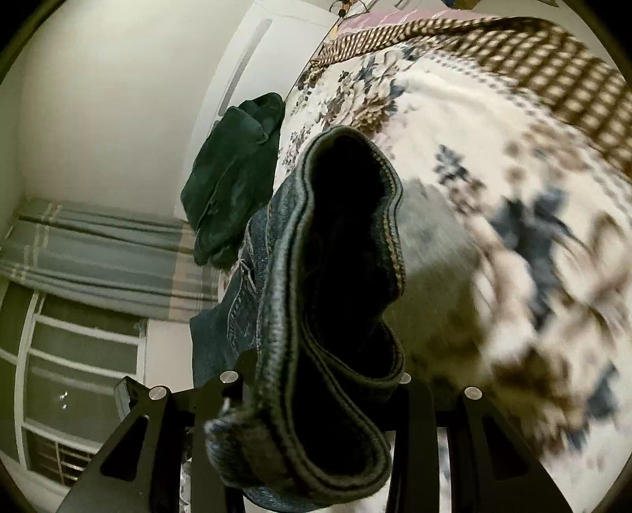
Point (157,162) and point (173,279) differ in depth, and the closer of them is point (157,162).
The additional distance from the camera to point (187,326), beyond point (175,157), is 0.7 ft.
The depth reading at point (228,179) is 3.0 ft.
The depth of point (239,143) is 3.2 ft.
